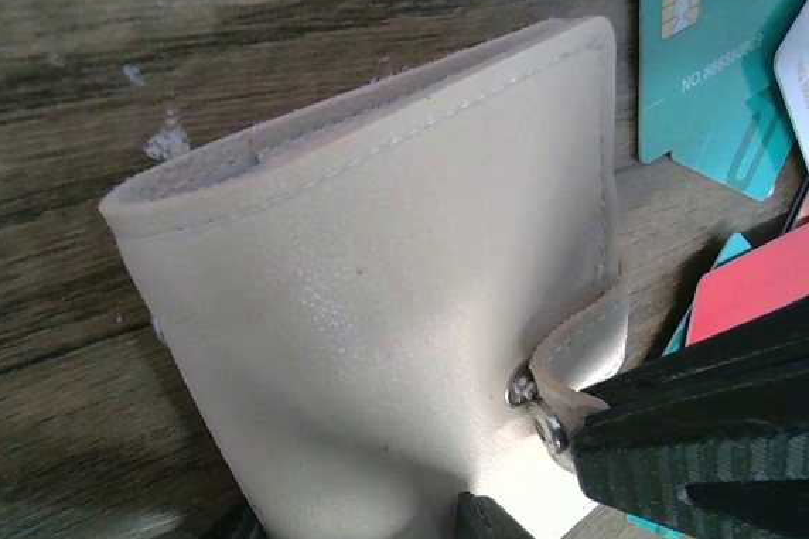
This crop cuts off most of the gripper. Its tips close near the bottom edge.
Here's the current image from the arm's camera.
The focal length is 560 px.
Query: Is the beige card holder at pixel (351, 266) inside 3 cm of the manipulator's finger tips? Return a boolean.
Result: False
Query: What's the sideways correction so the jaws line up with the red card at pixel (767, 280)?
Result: 11.6 cm to the right.
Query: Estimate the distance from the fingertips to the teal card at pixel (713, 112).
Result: 11.6 cm.
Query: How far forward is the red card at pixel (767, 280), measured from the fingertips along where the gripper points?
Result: 7.7 cm.
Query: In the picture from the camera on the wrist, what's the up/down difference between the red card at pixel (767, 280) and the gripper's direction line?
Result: 1.8 cm up.
